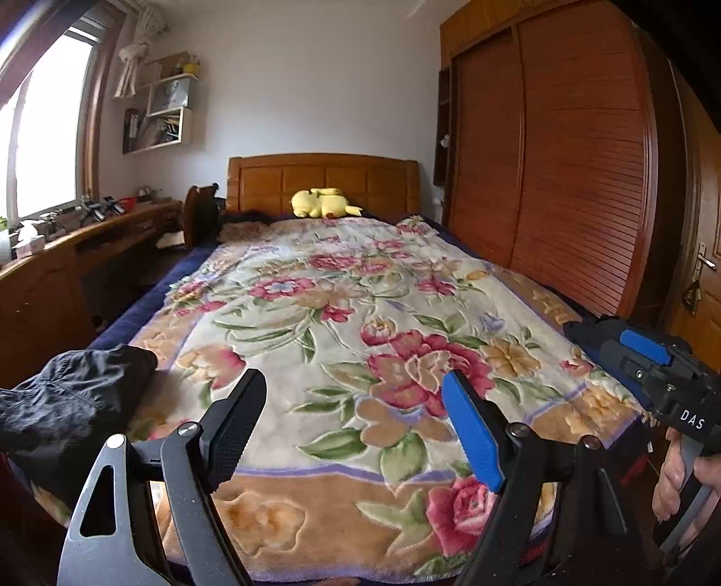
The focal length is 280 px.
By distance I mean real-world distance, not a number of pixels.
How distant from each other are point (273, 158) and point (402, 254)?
124.7 centimetres

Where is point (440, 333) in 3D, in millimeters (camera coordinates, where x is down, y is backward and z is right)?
(67, -647, 208)

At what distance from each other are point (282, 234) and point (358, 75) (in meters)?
1.39

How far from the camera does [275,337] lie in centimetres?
62.1

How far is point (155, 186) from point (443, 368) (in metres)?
2.34

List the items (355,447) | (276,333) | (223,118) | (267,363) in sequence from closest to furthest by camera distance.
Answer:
(355,447), (267,363), (276,333), (223,118)

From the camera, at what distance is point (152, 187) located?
162.9 centimetres

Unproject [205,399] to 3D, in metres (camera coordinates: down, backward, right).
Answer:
(0.165, -0.421, -0.262)

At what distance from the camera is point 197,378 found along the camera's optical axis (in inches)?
18.33

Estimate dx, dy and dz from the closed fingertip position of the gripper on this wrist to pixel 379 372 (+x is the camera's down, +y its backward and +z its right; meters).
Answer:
(0.093, -0.392, 0.049)

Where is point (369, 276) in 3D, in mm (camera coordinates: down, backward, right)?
(-109, -1005, 57)

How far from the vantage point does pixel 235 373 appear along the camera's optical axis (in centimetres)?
49.7

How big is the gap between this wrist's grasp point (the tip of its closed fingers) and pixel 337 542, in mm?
240

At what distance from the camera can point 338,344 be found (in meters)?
0.61

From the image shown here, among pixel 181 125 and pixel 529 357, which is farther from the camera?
pixel 181 125

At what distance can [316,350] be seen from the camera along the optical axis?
0.58 meters

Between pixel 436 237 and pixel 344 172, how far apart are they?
2.739ft

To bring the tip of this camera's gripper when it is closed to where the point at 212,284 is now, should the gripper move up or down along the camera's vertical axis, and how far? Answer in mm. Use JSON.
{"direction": "up", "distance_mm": 110}

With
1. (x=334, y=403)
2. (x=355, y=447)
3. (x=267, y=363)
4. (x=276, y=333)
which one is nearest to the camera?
(x=355, y=447)

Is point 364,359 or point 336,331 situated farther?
point 336,331

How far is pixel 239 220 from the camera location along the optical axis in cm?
161.5

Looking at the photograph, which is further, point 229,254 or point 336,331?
point 229,254

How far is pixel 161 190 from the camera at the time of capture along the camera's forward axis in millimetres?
1669

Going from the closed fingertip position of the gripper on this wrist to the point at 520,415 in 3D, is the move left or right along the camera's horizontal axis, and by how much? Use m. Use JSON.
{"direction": "right", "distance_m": 0.288}

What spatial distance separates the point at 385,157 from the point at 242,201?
1.11 meters

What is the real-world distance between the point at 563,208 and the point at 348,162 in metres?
1.48

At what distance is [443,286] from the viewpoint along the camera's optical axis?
0.90 meters
